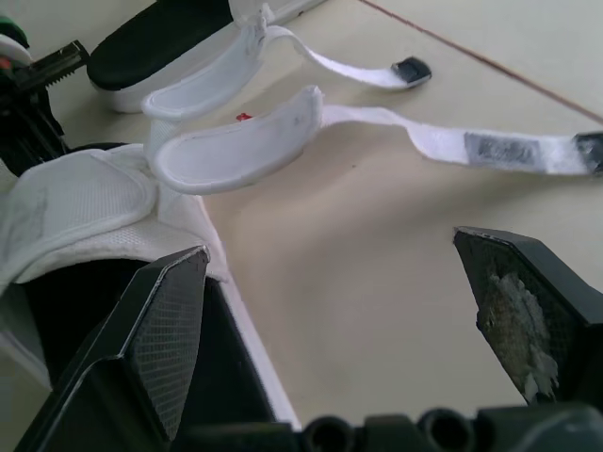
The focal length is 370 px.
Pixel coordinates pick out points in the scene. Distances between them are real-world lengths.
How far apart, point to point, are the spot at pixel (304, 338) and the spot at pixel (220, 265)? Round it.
5 centimetres
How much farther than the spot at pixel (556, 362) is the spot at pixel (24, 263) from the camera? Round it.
7 centimetres
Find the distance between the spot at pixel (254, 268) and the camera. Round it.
17 centimetres
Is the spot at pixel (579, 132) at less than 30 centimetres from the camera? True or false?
True
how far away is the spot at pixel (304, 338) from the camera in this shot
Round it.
15 centimetres
